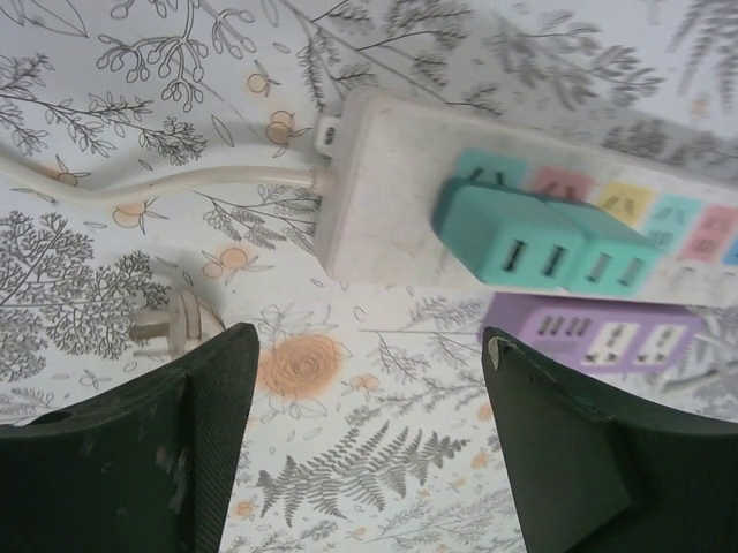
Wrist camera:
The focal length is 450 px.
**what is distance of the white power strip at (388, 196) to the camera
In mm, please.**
About 181mm.

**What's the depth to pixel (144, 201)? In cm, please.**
About 18.2cm.

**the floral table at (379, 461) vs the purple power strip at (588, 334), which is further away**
The floral table.

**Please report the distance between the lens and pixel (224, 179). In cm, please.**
About 17.6cm.

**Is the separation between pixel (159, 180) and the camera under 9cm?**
No.

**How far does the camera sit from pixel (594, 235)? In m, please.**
About 0.168m.

